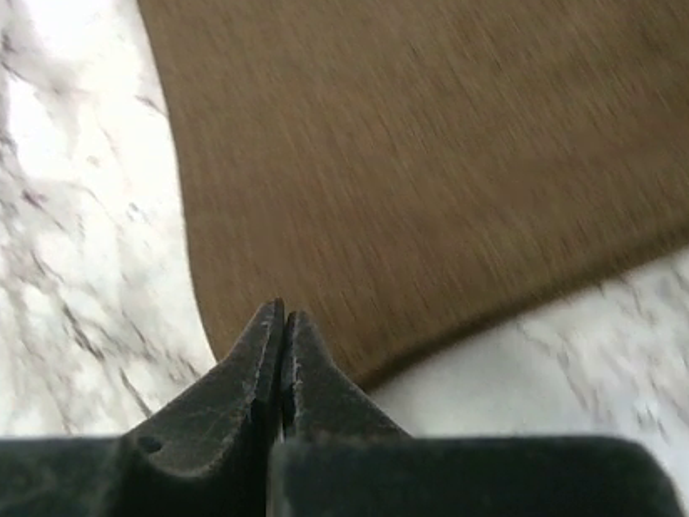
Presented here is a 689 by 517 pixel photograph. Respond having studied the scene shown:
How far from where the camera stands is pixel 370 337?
8.23 inches

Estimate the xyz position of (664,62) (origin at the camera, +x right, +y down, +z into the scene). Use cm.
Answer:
(9.6, -5.9, 19.9)

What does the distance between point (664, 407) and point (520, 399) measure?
0.128 feet

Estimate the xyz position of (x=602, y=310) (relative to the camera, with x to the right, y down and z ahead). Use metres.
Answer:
(0.077, 0.015, 0.199)

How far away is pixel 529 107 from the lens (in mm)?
210

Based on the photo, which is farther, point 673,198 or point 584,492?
point 673,198

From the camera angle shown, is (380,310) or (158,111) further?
(158,111)

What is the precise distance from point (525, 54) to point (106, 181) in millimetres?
173

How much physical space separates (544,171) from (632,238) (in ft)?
0.107

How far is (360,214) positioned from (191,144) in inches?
3.16

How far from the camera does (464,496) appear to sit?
32mm

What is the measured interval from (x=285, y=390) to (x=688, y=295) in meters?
0.144

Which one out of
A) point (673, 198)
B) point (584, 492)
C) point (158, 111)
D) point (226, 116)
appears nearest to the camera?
point (584, 492)

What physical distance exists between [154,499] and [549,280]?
0.171 meters

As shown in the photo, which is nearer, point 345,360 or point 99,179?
point 345,360

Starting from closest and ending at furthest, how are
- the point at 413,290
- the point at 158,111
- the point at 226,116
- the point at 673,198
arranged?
the point at 673,198
the point at 413,290
the point at 226,116
the point at 158,111

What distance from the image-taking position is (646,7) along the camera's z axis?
20.4 centimetres

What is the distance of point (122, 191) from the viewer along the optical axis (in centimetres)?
26.8

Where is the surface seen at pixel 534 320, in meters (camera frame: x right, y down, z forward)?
(0.058, 0.019, 0.205)

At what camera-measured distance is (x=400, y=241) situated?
8.37 inches

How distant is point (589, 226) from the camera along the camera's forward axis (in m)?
0.193

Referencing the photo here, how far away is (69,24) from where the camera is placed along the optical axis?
300 millimetres

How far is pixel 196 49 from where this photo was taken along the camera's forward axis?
264 mm
